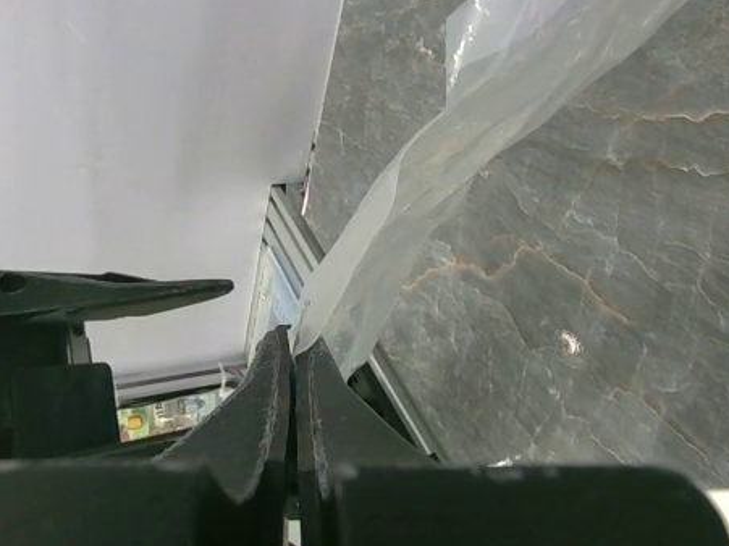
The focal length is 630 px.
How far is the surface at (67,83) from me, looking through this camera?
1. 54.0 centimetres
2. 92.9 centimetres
1
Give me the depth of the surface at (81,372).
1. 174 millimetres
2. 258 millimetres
2
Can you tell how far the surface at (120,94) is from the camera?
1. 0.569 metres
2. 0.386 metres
1
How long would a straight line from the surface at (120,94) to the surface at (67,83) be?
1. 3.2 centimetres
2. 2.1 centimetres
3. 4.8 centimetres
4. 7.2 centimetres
3
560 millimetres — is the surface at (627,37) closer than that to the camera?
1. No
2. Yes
2
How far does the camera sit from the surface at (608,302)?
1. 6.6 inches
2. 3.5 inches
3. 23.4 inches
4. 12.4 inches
4
